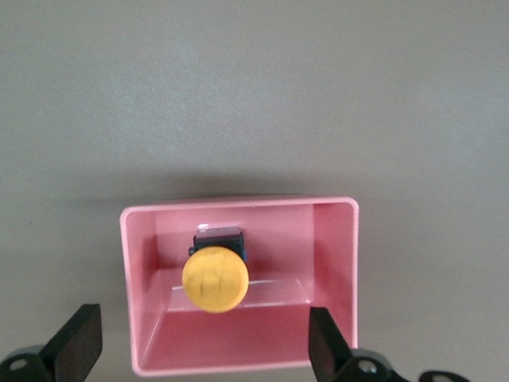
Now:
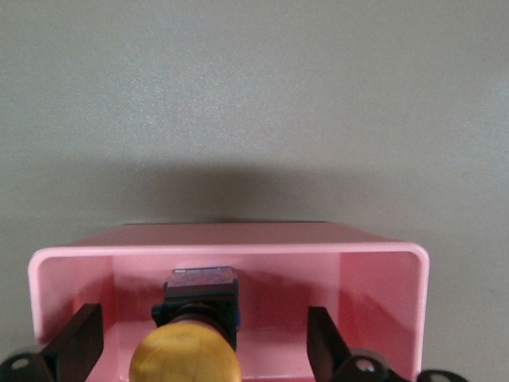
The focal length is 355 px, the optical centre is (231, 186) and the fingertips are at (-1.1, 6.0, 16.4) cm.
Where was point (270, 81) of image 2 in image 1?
[260, 97]
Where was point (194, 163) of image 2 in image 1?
[210, 156]
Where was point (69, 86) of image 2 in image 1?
[122, 105]
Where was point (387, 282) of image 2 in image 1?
[337, 229]
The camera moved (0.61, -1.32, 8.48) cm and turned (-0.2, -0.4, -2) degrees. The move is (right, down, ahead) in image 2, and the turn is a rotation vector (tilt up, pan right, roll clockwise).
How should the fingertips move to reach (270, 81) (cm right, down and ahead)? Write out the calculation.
Match in image 1: (260, 97)
Lens distortion: small
Without the rotation = (260, 97) rotated by (0.2, 0.4, 2) degrees = (266, 97)
Parallax in y = 97 - 81 = 16 px
Pixels from centre = 97 - 186 = -89 px
Depth = (focal length * move down - pixels from centre * move ahead) / parallax = (355 * (-1.32) - (-89) * 8.48) / 16 = (-468.6 - (-754.72)) / 16 = 286.12 / 16 = 17.9 cm
Right of the camera = (x - centre x) * depth / focal length = (270 - 231) * 17.9 / 355 = 2.0 cm
Down from the camera = (y - centre y) * depth / focal length = (81 - 186) * 17.9 / 355 = -5.3 cm
From the fingertips = (right, down, depth) - fingertips = (2.0, -5.3, 17.9) - (-1.1, 6.0, 16.4) = (3.1, -11.3, 1.5) cm
Would the fingertips close on that exact spot? no
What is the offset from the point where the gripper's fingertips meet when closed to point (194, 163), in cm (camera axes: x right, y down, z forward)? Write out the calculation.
Match in image 1: (210, 156)
Lens distortion: small
Without the rotation = (210, 156) rotated by (0.2, 0.4, 2) degrees = (214, 154)
Parallax in x = 214 - 194 = 20 px
Pixels from centre = 214 - 231 = -17 px
Depth = (focal length * move right - pixels from centre * move ahead) / parallax = (355 * 0.61 - (-17) * 8.48) / 20 = (216.55 - (-144.16)) / 20 = 360.71 / 20 = 18.0 cm
Right of the camera = (x - centre x) * depth / focal length = (194 - 231) * 18.0 / 355 = -1.9 cm
Down from the camera = (y - centre y) * depth / focal length = (163 - 186) * 18.0 / 355 = -1.2 cm
From the fingertips = (right, down, depth) - fingertips = (-1.9, -1.2, 18.0) - (-1.1, 6.0, 16.4) = (-0.8, -7.2, 1.6) cm
Would the fingertips close on that exact spot? no
